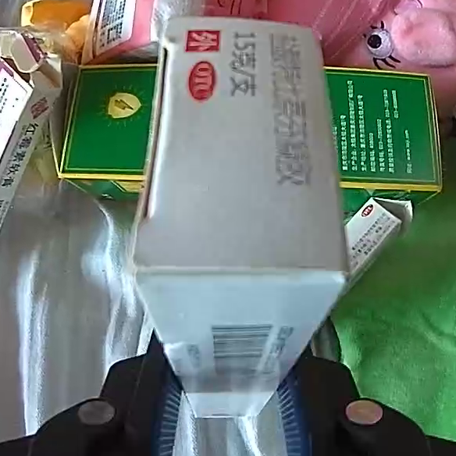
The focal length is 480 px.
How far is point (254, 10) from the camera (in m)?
0.21
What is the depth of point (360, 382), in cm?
19.0
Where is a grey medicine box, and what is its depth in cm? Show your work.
Position in the image: (238, 172)
Edges: (135, 225), (341, 205)
Span in pixels = √((341 - 135)² + (225 - 205)²) = 207 px
Real span ≈ 2.2 cm
Depth = focal length × real span / span in pixels = 480 × 2.2 / 207 = 5.1 cm
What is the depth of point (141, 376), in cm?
8.7
